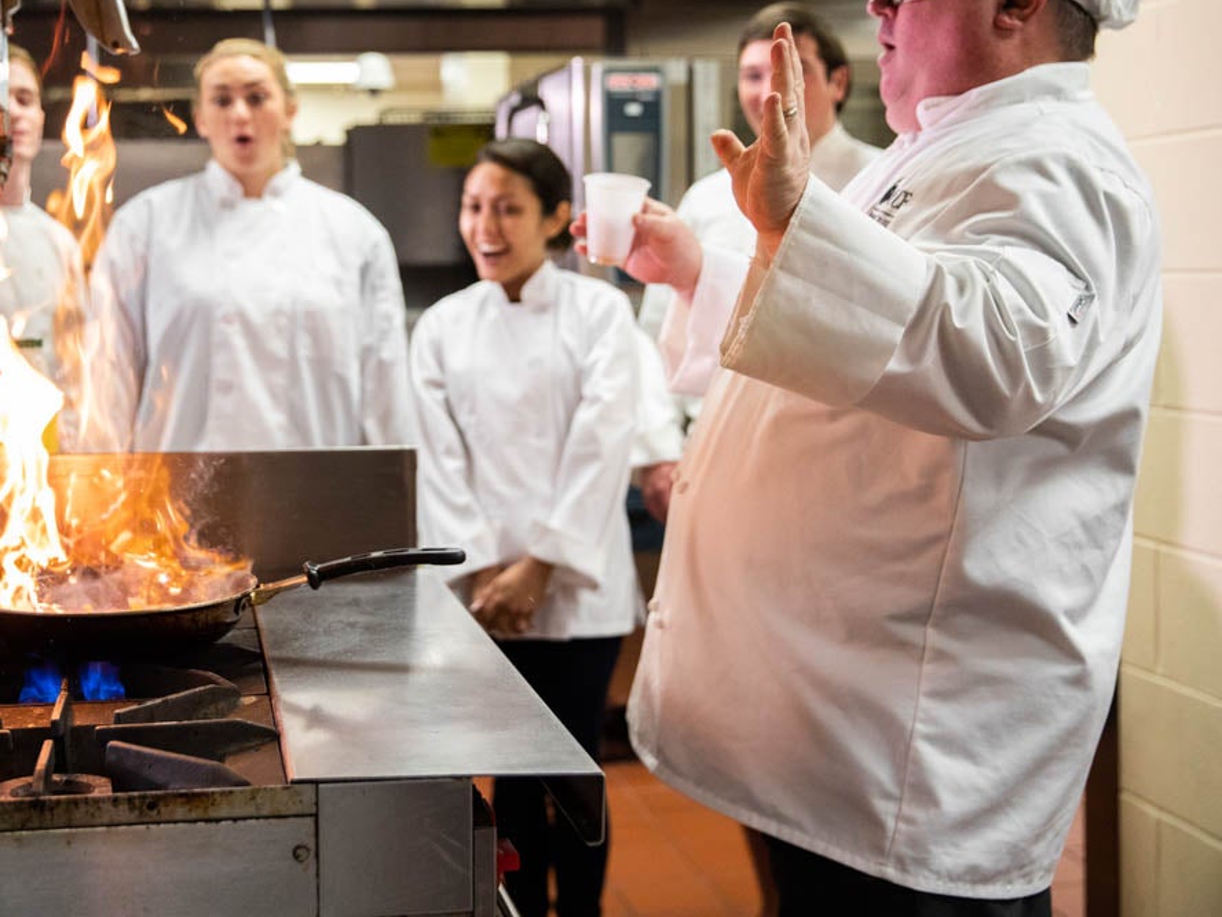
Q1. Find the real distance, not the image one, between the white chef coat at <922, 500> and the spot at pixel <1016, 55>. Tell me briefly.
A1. 0.53 m or so.

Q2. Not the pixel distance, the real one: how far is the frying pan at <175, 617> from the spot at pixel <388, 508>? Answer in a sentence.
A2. My estimate is 0.57 m.

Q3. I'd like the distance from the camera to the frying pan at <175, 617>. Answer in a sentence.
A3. It's roughly 1.97 m from the lens.

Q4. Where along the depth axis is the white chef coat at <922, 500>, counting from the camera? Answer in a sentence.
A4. That's 2.11 m.

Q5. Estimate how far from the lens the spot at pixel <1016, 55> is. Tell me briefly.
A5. 2.22 m from the camera.

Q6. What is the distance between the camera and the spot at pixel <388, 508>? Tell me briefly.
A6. Close to 2.50 m.

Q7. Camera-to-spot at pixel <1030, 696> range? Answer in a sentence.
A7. The camera is 2.12 m from the spot at pixel <1030, 696>.

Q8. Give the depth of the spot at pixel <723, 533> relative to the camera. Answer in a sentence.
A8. That's 2.29 m.

